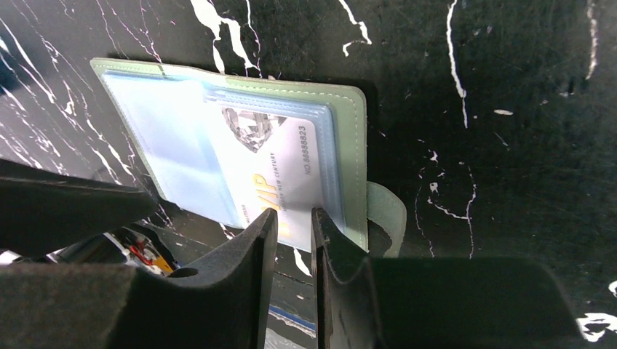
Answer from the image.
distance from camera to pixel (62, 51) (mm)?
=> roughly 192 mm
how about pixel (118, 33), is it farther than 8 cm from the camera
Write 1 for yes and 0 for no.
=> 1
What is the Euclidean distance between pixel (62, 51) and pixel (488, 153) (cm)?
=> roughly 23.9 cm
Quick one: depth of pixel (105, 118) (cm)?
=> roughly 22.0 cm
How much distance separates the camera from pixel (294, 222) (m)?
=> roughly 0.164 m
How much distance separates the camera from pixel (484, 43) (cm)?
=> roughly 8.0 cm
